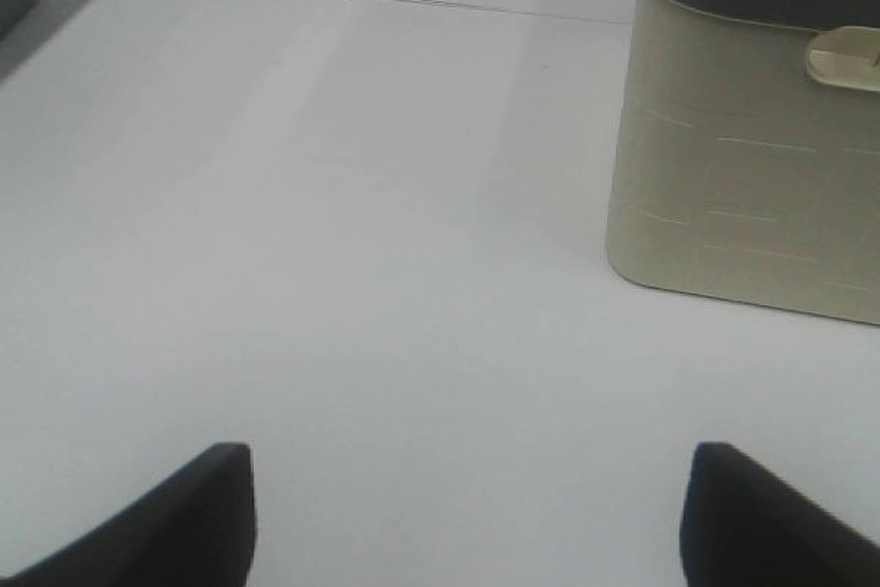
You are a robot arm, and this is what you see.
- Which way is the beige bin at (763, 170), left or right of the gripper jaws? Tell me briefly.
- I'm going with right.
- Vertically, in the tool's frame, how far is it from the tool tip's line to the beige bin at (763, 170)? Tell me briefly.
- Just 0.004 m up.
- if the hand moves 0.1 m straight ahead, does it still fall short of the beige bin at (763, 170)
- yes
